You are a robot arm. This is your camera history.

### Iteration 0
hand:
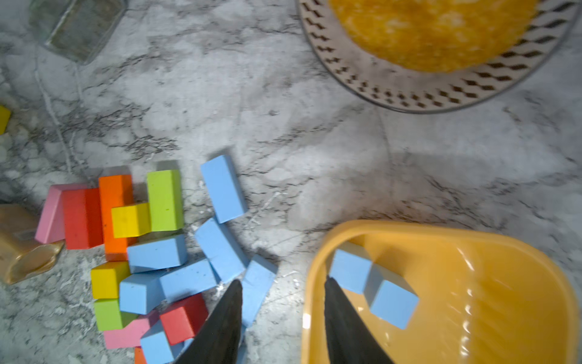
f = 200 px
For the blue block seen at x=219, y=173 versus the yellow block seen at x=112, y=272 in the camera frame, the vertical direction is up.
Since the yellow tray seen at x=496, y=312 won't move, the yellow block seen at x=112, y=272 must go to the right in the image to meet it.
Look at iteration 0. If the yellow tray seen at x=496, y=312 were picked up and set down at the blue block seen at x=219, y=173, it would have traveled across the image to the left.
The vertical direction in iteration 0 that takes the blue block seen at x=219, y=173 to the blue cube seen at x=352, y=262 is down.

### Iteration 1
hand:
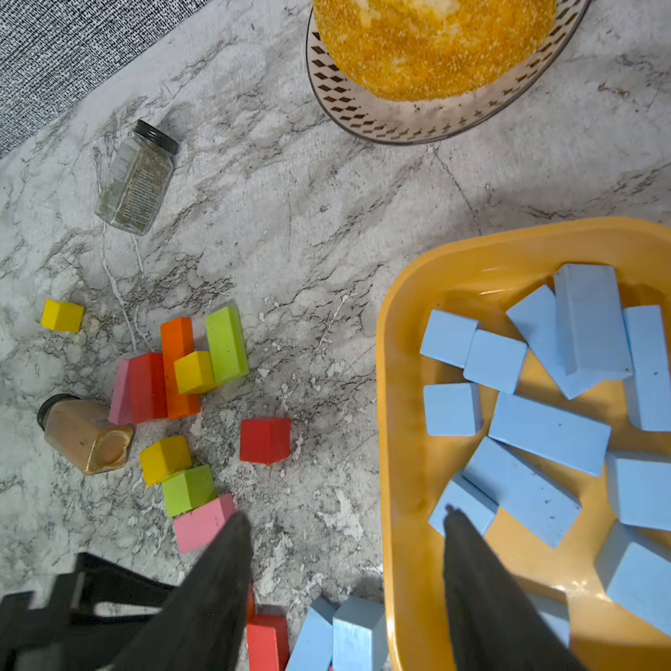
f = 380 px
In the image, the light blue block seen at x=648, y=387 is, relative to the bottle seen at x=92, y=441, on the right.
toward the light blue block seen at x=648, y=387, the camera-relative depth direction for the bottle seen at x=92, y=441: closer

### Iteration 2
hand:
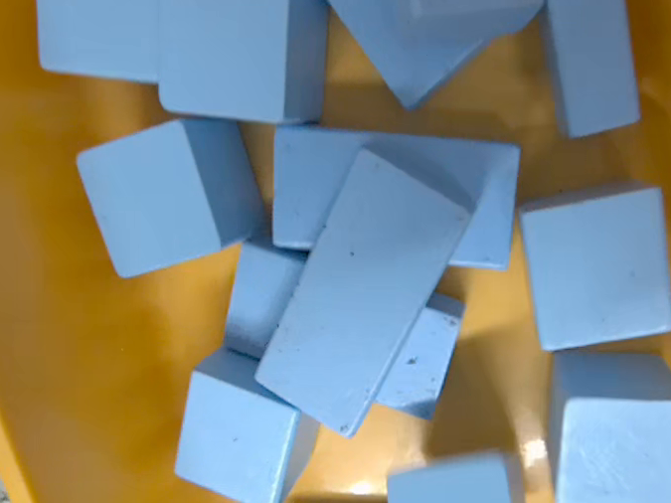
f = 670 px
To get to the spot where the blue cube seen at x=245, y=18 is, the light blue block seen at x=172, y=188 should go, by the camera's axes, 0.8 in to the right, 1.2 in up and 0.5 in back.
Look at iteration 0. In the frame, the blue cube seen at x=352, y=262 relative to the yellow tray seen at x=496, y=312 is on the left.
